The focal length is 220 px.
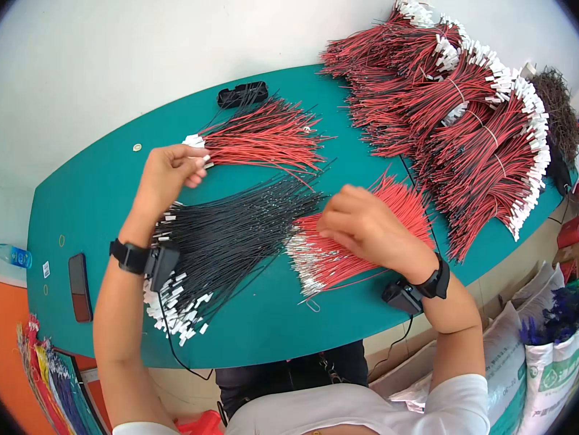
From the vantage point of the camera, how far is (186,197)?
36.5 centimetres

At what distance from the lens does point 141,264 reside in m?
0.232

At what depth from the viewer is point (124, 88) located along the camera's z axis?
43.0cm

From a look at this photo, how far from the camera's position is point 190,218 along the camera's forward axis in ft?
1.111

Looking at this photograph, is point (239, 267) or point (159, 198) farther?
point (239, 267)

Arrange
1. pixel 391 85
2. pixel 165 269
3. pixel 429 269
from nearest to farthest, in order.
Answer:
pixel 429 269 → pixel 165 269 → pixel 391 85

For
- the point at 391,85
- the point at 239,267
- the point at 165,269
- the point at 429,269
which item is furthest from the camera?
the point at 391,85

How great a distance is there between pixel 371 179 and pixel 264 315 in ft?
0.935

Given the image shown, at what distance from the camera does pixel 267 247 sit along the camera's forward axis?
1.079 feet

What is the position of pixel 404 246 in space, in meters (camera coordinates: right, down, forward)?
(0.131, 0.033, 0.228)

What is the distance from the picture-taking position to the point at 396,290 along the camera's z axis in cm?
25.8

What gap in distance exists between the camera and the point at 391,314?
11.80 inches

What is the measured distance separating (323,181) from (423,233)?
7.64 inches

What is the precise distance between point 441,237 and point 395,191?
0.121m

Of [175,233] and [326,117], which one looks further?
[326,117]

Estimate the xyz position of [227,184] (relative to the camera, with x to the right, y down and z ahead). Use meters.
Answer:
(-0.108, -0.057, 0.377)

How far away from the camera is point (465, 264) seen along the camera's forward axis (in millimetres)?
309

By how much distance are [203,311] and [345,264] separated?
0.228 meters

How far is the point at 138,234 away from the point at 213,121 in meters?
0.269

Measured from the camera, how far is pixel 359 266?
30.5 cm

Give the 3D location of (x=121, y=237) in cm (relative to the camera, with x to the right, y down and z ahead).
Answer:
(-20.1, 2.5, 21.1)

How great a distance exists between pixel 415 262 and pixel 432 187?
0.197 metres

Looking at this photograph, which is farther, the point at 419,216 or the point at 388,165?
the point at 388,165
